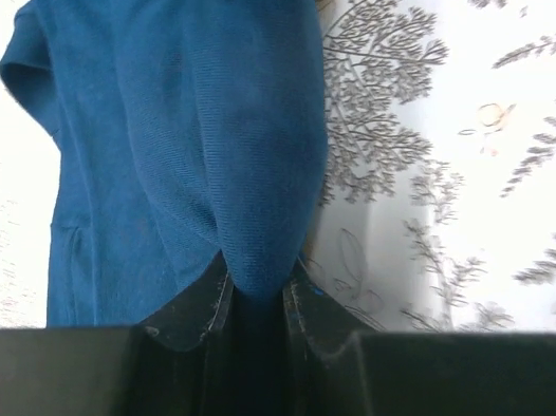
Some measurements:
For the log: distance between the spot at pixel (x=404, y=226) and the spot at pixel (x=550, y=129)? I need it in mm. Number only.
55
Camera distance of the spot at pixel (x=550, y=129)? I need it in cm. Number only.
13.4
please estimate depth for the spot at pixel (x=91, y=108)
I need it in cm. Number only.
17.1
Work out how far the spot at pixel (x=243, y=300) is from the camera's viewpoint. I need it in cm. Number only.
10.8
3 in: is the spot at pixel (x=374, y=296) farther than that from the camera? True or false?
true
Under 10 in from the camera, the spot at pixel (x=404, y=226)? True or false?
true
